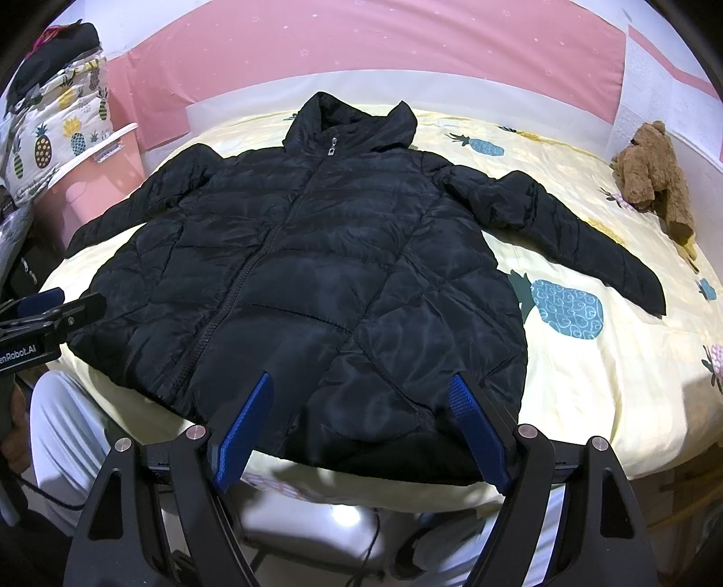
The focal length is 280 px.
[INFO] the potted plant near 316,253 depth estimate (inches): Not in the image.
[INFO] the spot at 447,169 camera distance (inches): 15.8
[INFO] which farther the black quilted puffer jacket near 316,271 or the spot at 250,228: spot at 250,228
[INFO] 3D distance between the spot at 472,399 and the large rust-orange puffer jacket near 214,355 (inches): No large rust-orange puffer jacket in this image.
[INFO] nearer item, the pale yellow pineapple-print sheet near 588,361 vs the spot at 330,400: spot at 330,400
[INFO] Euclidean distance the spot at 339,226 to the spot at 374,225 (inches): 1.5
